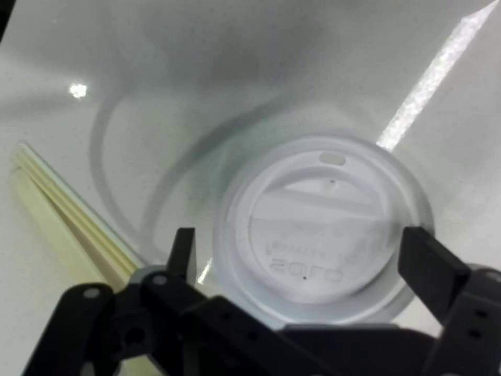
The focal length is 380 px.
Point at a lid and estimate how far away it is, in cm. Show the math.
Pixel: (324, 200)
Edge pixels: (215, 233), (432, 225)
Size in pixels = √((432 − 215)² + (233 − 225)²) = 217 px
Actual size ≈ 9.6 cm
Depth = focal length × actual size / size in pixels = 380 × 9.6 / 217 = 16.8 cm
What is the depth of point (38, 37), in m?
0.172
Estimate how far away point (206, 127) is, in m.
0.173
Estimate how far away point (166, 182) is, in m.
0.182
